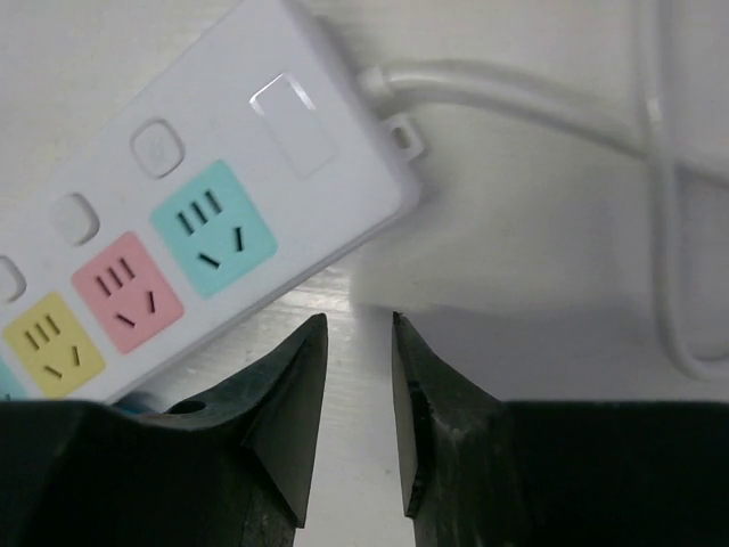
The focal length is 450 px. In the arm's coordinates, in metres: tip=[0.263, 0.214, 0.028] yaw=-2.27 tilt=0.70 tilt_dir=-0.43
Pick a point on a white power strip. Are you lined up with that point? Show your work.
White power strip: at (246, 170)
Where the gripper would land if it went straight down: (373, 308)
Offset right in the picture ≈ -0.032 m
Offset up in the picture ≈ 0.051 m
Picture right, in the arm's axes = (cos(yaw), sin(yaw)) = (cos(-2.27), sin(-2.27)) = (-0.644, -0.765)
Picture up, in the arm's axes = (-sin(yaw), cos(yaw)) = (0.765, -0.644)
Move = offset right · picture right + offset up · picture up = -0.032 · (-0.644, -0.765) + 0.051 · (0.765, -0.644) = (0.060, -0.008) m
New position = tip + move = (0.263, 0.214) + (0.060, -0.008) = (0.323, 0.206) m
Distance to move = √(0.060² + (-0.008)²) = 0.061 m
Lined up (within 0.02 m)? 0.061 ≥ 0.02, so no
